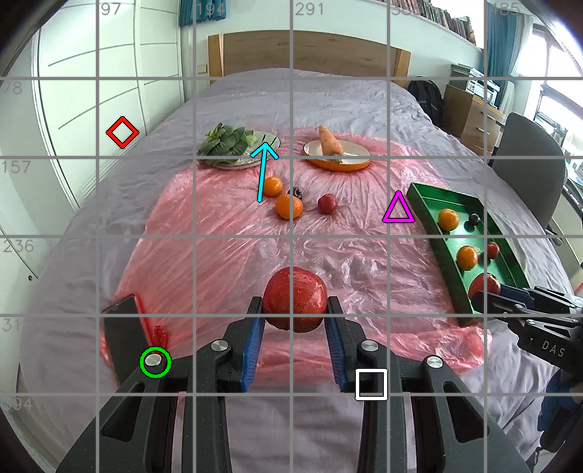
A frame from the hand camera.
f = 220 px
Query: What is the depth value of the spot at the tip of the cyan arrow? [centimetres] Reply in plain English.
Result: It's about 55.7 cm away.
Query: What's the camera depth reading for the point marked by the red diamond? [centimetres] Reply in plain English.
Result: About 81.3 cm from the camera.
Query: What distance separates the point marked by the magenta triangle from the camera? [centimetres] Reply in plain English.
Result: It's roughly 38.1 cm from the lens.
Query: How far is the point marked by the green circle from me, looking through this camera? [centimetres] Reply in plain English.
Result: Somewhere near 6.1 cm.
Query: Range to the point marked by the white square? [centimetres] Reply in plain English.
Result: About 6.1 cm.
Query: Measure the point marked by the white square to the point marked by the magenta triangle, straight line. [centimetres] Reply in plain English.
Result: About 38.2 cm.
